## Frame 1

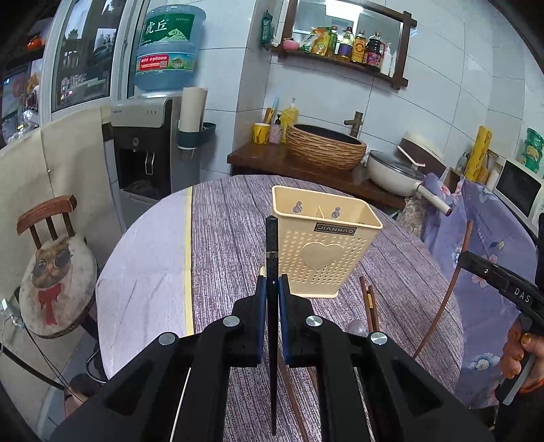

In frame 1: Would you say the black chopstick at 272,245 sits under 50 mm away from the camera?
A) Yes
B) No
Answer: B) No
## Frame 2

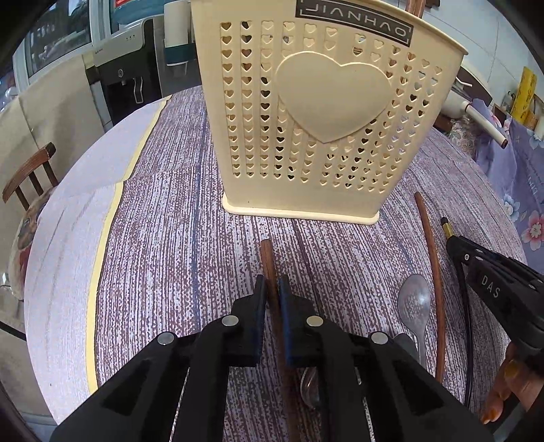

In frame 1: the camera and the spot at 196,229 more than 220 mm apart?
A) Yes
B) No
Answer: A) Yes
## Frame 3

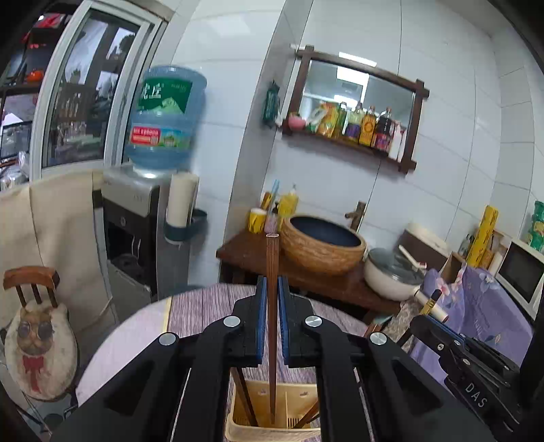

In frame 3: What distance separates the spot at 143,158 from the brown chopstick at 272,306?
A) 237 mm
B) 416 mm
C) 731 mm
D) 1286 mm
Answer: C) 731 mm
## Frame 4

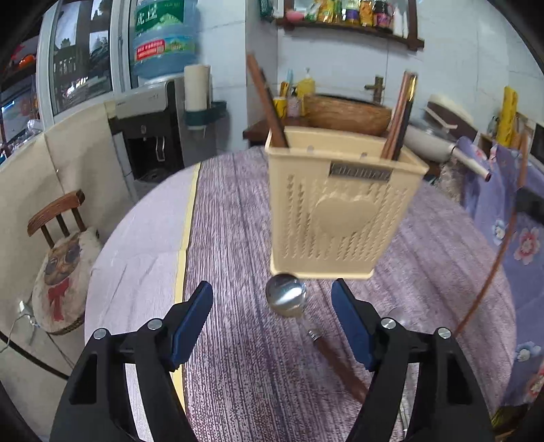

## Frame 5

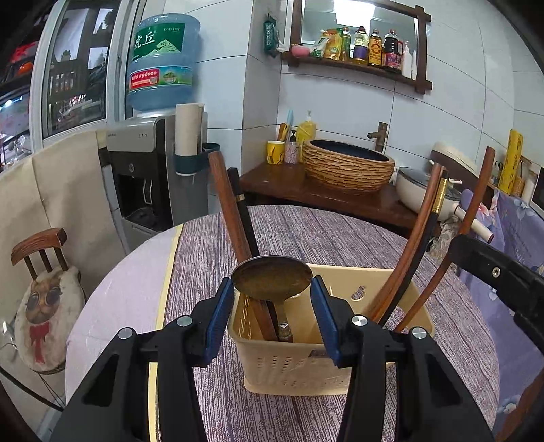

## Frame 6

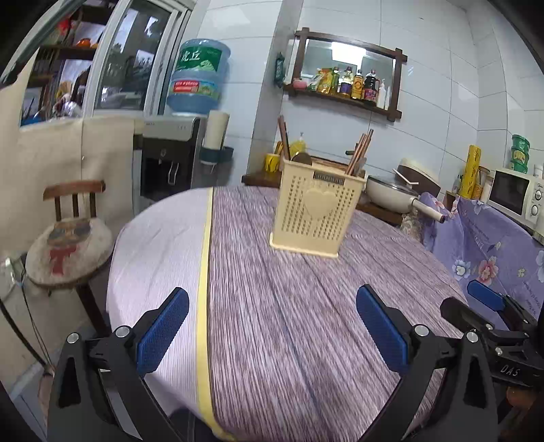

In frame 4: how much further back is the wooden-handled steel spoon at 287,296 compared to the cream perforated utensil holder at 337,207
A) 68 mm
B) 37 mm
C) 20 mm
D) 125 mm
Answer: B) 37 mm
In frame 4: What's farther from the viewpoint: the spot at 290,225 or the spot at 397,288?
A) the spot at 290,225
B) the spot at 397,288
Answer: B) the spot at 397,288
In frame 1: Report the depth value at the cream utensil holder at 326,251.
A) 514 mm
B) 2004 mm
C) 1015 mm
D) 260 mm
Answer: D) 260 mm
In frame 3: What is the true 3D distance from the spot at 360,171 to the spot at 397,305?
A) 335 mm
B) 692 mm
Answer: B) 692 mm
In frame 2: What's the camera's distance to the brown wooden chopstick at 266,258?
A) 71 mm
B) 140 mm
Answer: B) 140 mm
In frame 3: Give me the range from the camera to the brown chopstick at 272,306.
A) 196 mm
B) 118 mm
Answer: B) 118 mm
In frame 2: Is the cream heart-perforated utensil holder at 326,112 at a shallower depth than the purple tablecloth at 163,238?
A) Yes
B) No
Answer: A) Yes
